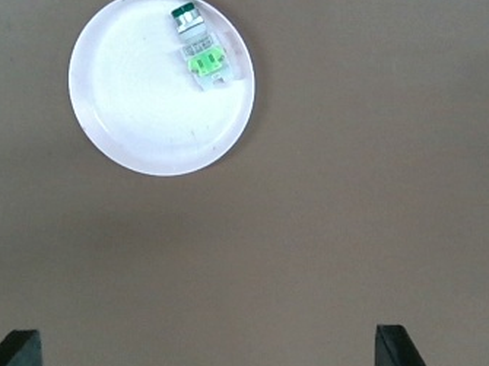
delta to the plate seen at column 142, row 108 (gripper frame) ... left: 99 mm, then up: 44 mm, then forward: 418 mm
